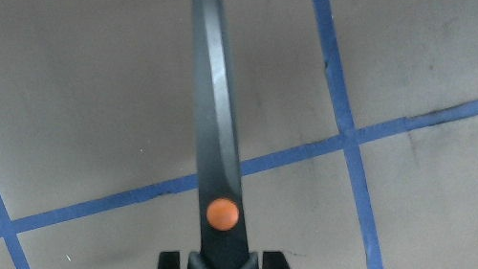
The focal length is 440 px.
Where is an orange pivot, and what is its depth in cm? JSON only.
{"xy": [223, 210], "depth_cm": 14.1}
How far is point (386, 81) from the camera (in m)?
0.276
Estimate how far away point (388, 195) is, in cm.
29.0
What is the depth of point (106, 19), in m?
0.275
